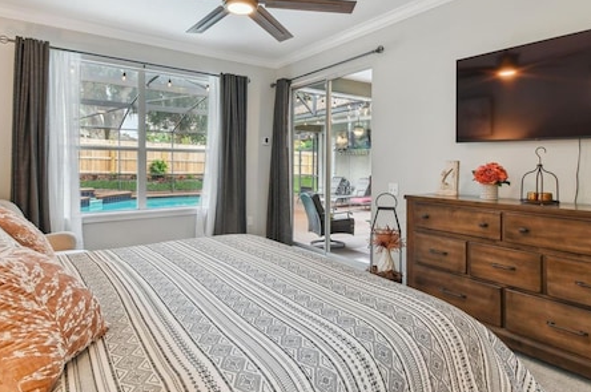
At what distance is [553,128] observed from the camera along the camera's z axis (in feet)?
8.03

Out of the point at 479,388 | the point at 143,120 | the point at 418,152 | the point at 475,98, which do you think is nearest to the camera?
the point at 479,388

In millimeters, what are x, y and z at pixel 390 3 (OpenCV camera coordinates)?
(873, -1776, 3251)

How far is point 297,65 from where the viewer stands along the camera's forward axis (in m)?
4.91

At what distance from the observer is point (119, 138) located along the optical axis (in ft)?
14.1

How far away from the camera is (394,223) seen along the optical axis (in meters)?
3.70

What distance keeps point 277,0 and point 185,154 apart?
9.97ft

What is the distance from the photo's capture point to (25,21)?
354 centimetres

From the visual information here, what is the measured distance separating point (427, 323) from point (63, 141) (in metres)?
3.83

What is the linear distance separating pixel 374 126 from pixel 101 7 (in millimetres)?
2903

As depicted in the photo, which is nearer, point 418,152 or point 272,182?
point 418,152

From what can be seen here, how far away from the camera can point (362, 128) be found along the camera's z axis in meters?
4.29

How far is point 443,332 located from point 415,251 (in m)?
1.65

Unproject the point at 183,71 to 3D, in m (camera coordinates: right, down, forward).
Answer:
(-1.39, -1.57, 4.51)

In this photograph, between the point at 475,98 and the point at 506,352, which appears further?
the point at 475,98

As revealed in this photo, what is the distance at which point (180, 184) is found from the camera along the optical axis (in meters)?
4.80

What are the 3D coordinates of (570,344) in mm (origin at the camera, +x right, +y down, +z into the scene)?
(1558, 833, 2170)

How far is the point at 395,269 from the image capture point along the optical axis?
341cm

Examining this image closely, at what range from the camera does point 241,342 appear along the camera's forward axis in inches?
47.5

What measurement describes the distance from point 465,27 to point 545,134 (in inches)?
44.3

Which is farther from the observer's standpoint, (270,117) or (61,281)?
(270,117)

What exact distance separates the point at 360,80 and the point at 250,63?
1658 mm

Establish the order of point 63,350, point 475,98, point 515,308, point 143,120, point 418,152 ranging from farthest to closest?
1. point 143,120
2. point 418,152
3. point 475,98
4. point 515,308
5. point 63,350
